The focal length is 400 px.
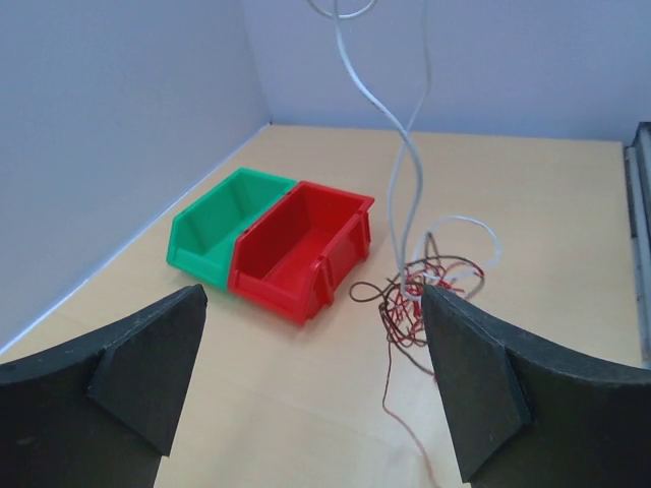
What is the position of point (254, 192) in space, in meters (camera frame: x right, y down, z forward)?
(-0.114, -0.089, 0.619)

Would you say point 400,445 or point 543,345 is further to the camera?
point 400,445

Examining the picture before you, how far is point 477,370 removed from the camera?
0.321ft

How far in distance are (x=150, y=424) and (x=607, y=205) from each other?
621 millimetres

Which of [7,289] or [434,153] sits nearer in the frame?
[7,289]

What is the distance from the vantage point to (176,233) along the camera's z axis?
54.4 cm

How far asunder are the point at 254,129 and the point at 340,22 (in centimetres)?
29.5

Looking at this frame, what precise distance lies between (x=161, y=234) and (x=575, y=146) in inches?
27.90

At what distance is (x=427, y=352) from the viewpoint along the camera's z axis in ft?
1.365

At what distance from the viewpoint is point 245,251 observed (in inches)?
19.35

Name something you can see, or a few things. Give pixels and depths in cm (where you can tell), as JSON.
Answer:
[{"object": "wad", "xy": [417, 290]}, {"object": "red bin", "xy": [300, 249], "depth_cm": 56.8}]

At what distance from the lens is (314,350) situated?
0.441 meters

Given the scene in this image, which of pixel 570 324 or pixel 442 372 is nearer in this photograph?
pixel 442 372

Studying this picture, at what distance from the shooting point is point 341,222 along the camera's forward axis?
0.551 meters

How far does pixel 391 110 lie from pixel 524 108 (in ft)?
0.820

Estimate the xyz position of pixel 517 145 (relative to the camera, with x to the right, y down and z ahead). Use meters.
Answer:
(0.331, -0.182, 0.694)

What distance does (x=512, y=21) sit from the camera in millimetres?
633

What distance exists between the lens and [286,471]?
1.144 ft
